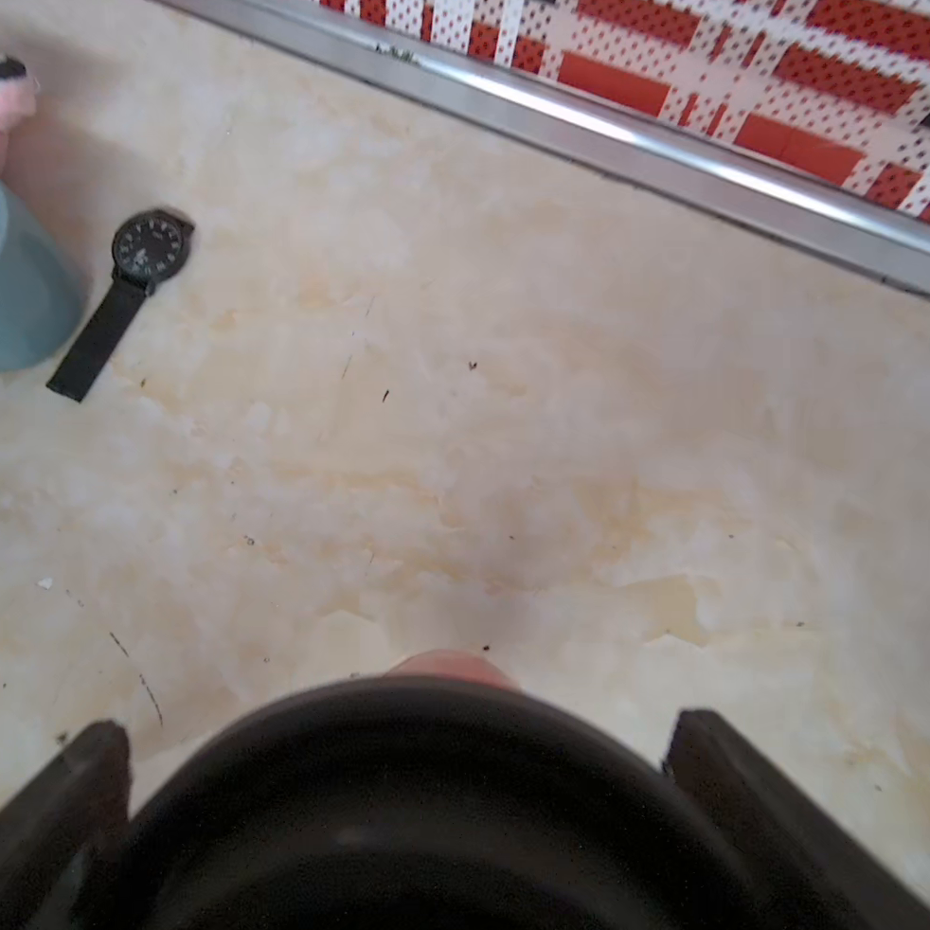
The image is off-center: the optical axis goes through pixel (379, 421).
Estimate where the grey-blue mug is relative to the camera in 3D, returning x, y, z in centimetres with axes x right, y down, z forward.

-18.0, -5.4, 28.9

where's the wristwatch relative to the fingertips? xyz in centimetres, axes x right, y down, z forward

-13.5, -14.1, 25.8

